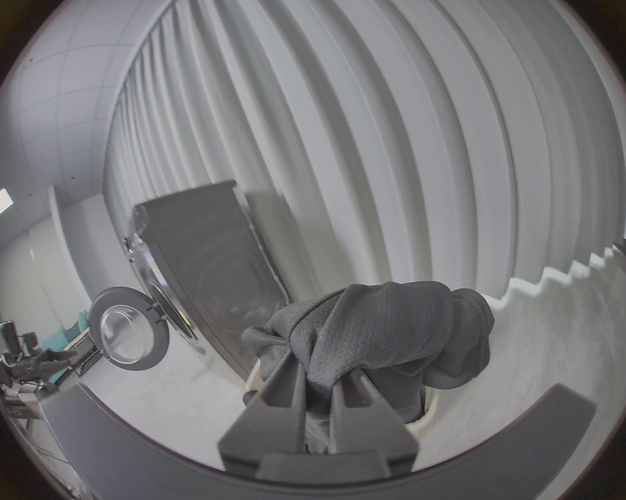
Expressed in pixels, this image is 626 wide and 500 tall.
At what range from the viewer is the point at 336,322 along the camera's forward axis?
0.241ft

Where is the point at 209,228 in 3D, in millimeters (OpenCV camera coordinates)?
(-354, -74, 539)

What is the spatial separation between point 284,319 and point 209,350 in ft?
2.064

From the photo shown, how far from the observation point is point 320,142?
59.6 cm

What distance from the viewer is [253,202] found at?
31.18 inches

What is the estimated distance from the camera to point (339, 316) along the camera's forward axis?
7.6cm

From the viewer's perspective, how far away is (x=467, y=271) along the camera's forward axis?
571 millimetres

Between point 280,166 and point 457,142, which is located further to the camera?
point 280,166

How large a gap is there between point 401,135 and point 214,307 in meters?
0.864

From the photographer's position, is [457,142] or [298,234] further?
[298,234]

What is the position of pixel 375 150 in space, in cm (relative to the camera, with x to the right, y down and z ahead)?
(21.9, -35.2, 54.5)

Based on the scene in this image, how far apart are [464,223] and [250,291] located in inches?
33.42

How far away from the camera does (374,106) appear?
45.6 centimetres

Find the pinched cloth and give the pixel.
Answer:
(380,333)

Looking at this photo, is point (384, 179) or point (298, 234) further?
point (298, 234)

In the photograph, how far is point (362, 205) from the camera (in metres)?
0.647

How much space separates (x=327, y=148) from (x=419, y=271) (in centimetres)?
61.3

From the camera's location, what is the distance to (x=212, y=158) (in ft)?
2.599
